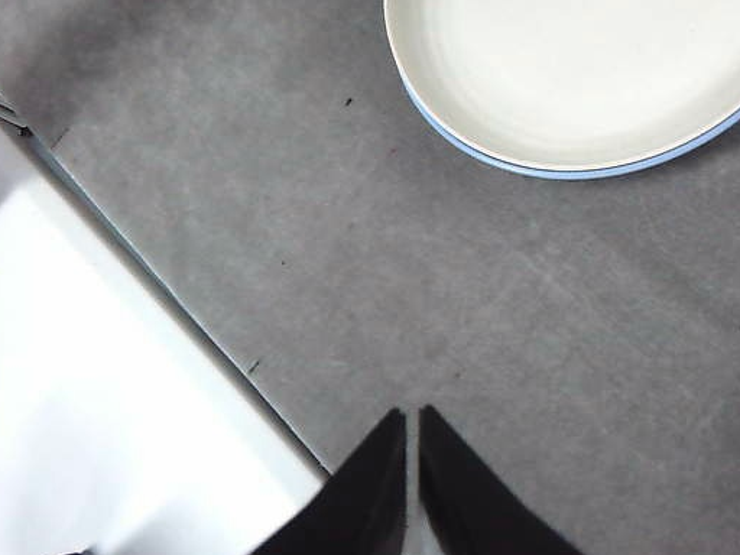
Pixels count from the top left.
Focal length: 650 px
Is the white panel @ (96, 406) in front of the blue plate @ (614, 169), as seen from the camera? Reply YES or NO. NO.
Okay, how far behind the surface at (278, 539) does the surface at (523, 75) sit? Approx. 24.7cm.
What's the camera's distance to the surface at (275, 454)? Approx. 34.1cm.
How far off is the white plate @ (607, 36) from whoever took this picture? Approx. 31.3cm.
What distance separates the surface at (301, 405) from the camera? Approx. 34.5cm.
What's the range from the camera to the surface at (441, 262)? Approx. 33.2cm.
